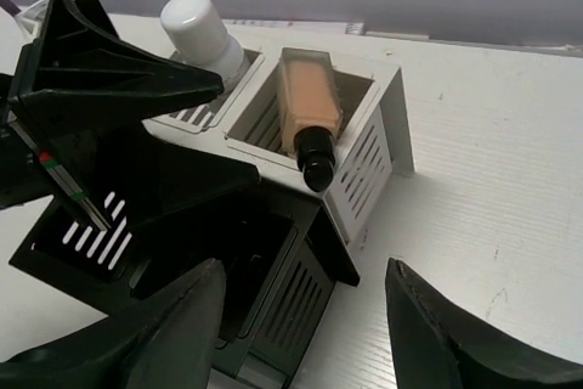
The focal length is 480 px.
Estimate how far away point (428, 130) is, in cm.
43.6
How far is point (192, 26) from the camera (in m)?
0.294
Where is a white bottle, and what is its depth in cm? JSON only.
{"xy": [191, 20], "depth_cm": 29.3}
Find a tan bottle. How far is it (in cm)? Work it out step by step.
Location: (309, 107)
Endpoints: (281, 121), (342, 117)
Size in pixels = sqrt((342 - 281)^2 + (121 - 117)^2) = 61 px
Actual size ≈ 3.6 cm
Depth = focal length * actual size / size in pixels = 480 * 3.6 / 61 = 28.3 cm
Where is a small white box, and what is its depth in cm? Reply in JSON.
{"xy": [236, 127], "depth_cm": 32.1}
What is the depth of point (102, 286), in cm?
28.4
